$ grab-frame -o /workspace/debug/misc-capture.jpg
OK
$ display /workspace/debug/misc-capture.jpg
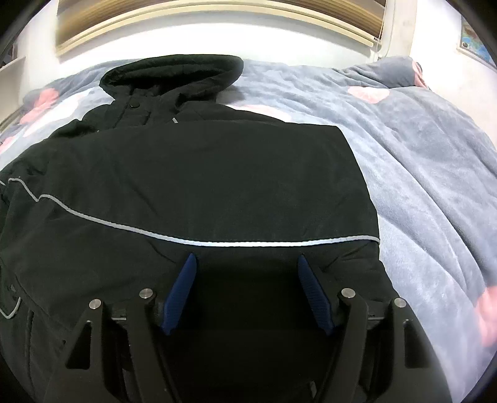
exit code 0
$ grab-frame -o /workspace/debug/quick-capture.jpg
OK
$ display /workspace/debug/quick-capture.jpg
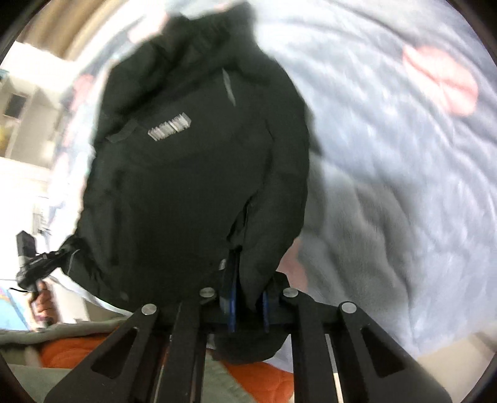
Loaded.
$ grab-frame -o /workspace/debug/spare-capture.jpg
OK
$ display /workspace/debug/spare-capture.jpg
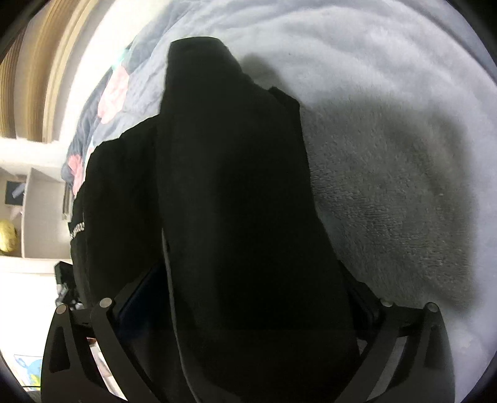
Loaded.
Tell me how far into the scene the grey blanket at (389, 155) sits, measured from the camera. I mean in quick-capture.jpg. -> about 0.143 metres
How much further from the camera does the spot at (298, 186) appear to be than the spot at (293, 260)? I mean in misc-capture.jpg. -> about 0.028 metres
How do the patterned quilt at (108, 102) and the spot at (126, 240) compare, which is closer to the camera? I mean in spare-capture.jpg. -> the spot at (126, 240)
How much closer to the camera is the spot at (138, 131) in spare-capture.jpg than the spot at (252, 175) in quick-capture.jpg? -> 0.049 metres
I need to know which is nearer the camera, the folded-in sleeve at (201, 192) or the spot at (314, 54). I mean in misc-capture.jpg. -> the folded-in sleeve at (201, 192)
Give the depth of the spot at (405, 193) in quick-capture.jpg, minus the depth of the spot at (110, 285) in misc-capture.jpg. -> 0.063 metres
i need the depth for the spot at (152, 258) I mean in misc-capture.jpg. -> about 0.088 metres
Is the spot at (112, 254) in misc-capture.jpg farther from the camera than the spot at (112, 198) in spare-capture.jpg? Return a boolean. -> false
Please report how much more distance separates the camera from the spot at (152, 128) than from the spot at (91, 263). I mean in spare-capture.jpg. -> about 0.032 metres
